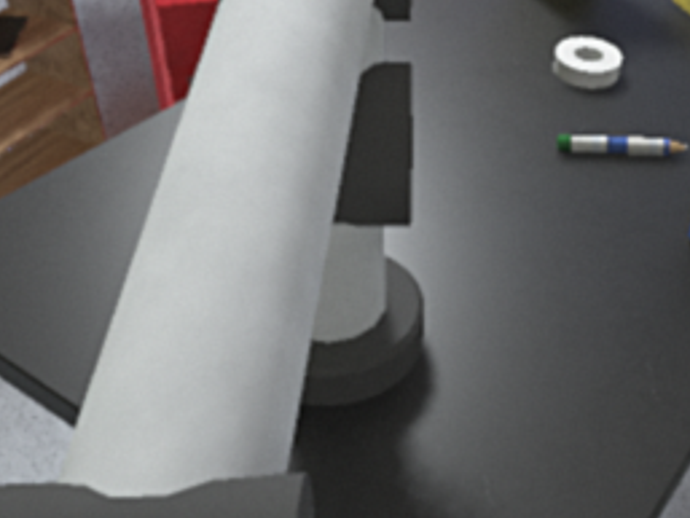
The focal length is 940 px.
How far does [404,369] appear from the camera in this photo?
610 mm

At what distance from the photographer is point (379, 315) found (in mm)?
613

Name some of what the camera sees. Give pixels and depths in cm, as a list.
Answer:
- marker (618,146): 79.4 cm

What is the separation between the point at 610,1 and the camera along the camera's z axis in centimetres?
102.3

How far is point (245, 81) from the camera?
0.409m

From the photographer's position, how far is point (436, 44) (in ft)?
3.118

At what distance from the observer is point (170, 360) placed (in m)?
0.328
